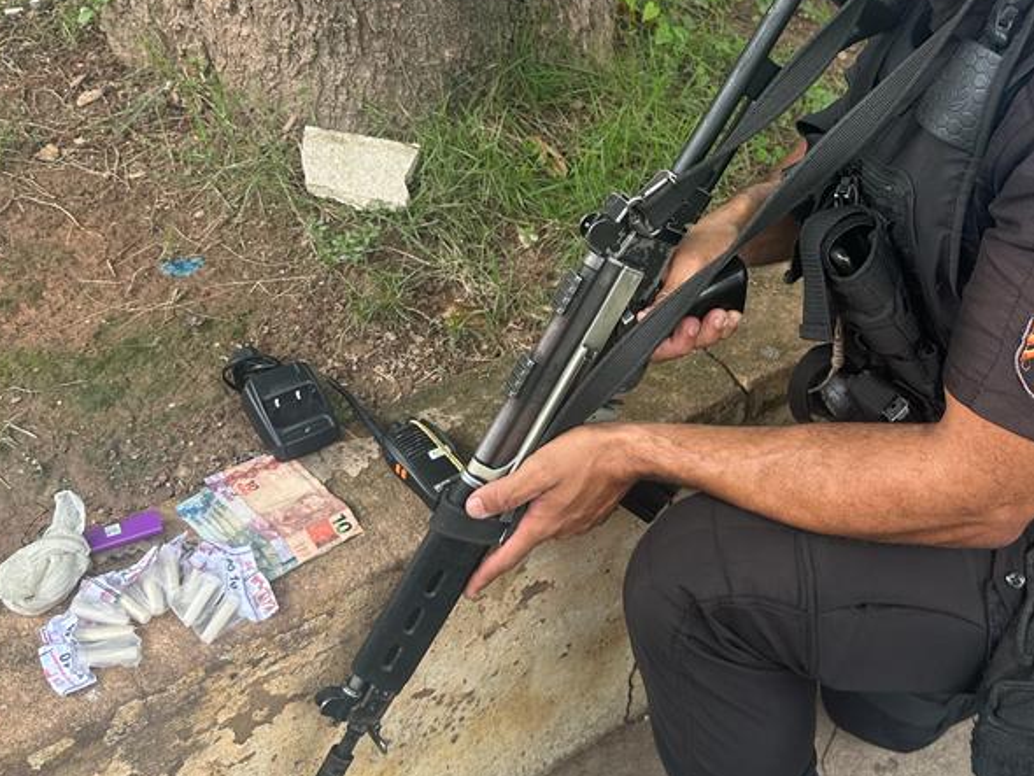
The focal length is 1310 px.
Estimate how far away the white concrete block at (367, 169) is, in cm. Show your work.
Opposite edges: (299, 154), (414, 174)
Actual size ≈ 20.4 cm
Size in pixels = √((414 − 299)² + (174 − 154)²) = 117 px
Depth = focal length × actual size / size in pixels = 1310 × 20.4 / 117 = 228.4 cm
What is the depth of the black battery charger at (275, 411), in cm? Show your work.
Opposite edges: (253, 349), (316, 453)
Actual size ≈ 17.4 cm
Size in pixels = √((316 − 253)² + (453 − 349)²) = 122 px
Depth = focal length × actual size / size in pixels = 1310 × 17.4 / 122 = 186.8 cm
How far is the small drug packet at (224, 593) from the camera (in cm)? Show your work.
Opposite edges: (170, 606), (278, 607)
Actual size ≈ 13.3 cm
Size in pixels = √((278 − 170)² + (607 − 606)²) = 108 px
Depth = focal length × actual size / size in pixels = 1310 × 13.3 / 108 = 161.3 cm
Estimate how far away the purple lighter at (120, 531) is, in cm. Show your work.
Opposite edges: (87, 543), (164, 520)
Actual size ≈ 10.4 cm
Size in pixels = √((164 − 87)² + (543 − 520)²) = 80 px
Depth = focal length × actual size / size in pixels = 1310 × 10.4 / 80 = 170.3 cm
